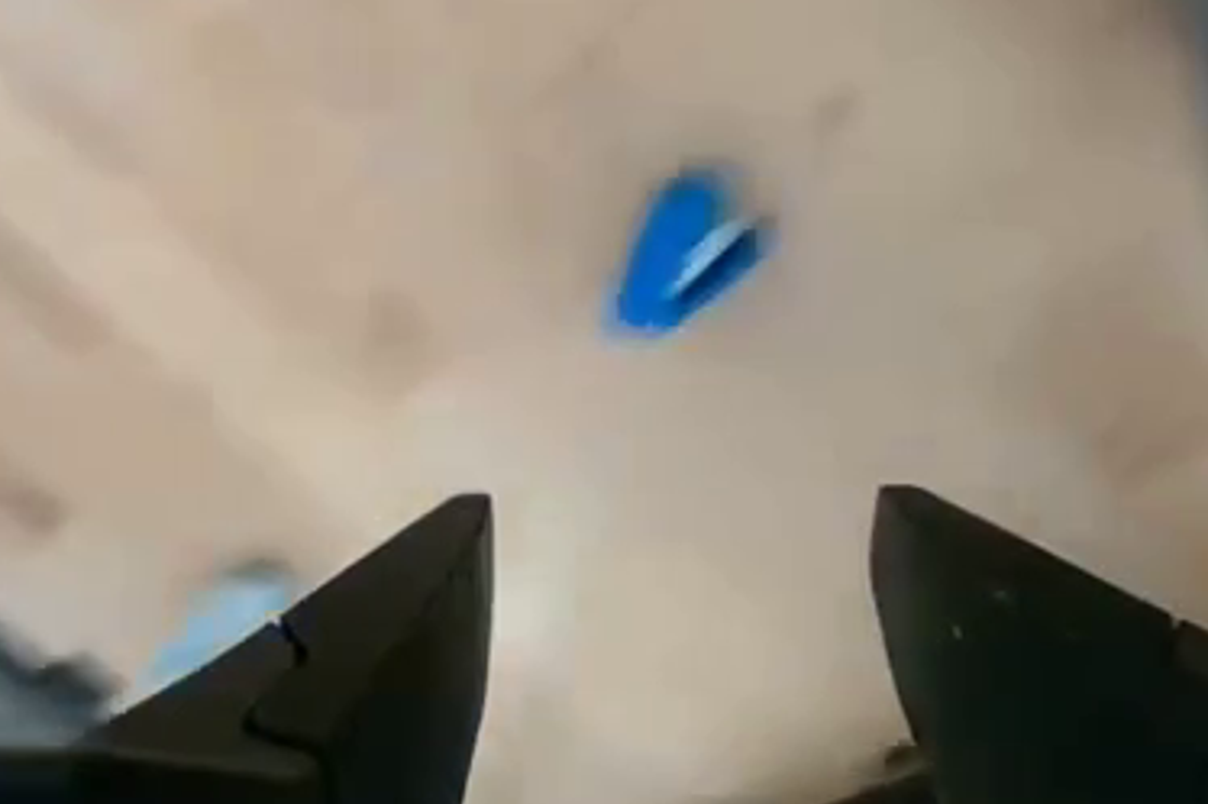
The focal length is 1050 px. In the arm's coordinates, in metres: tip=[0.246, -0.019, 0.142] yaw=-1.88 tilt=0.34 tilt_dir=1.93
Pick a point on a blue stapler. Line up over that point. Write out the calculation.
Blue stapler: pixel (673, 250)
Where the gripper would land: (808, 93)
Error right in the image: about -0.025 m
Error up in the image: about -0.035 m
Image right, in the arm's axes = (cos(yaw), sin(yaw)) = (cos(-1.88), sin(-1.88)) = (-0.304, -0.953)
Image up, in the arm's axes = (-sin(yaw), cos(yaw)) = (0.953, -0.304)
Move = error right * image right + error up * image up = -0.025 * (-0.304, -0.953) + (-0.035) * (0.953, -0.304) = (-0.026, 0.034) m
Goal = tip + move = (0.246, -0.019) + (-0.026, 0.034) = (0.220, 0.015) m
Distance to move = sqrt((-0.026)^2 + 0.034^2) = 0.043 m
Lined up before the move (within 0.02 m)? 0.043 >= 0.02, so no
